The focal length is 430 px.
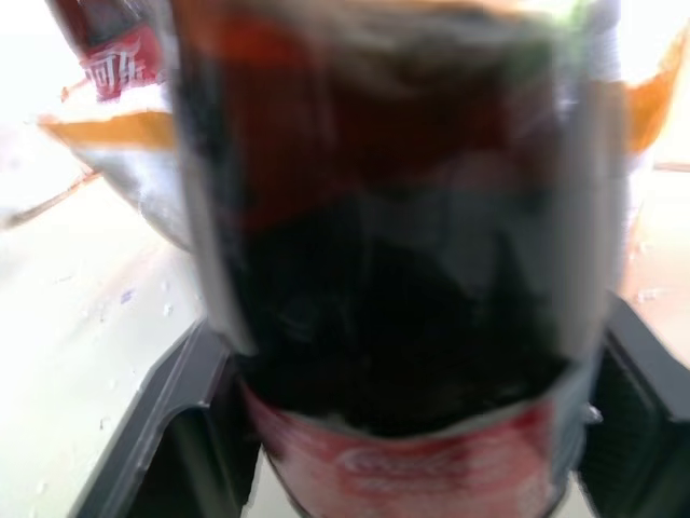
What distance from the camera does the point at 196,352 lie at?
6.7 cm

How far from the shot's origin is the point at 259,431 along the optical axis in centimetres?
6.7

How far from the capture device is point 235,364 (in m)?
0.07

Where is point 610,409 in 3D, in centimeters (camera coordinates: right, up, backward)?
(4.1, -2.3, -6.3)

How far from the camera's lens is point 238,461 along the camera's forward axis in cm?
6.6

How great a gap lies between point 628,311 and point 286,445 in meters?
0.06

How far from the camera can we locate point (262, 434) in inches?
2.59

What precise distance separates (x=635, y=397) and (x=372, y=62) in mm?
59

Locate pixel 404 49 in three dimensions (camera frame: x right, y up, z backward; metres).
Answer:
(0.009, 0.030, -0.060)

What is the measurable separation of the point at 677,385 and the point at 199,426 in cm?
6.7

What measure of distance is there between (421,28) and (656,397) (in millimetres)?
63

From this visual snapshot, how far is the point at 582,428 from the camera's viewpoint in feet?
0.22

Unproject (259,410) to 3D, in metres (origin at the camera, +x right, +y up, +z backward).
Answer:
(-0.012, -0.023, -0.064)

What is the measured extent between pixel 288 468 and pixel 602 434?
0.05 metres

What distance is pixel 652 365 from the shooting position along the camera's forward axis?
0.200 feet

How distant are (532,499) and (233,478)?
4.5cm

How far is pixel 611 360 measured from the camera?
63 millimetres

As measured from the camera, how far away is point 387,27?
0.208 feet
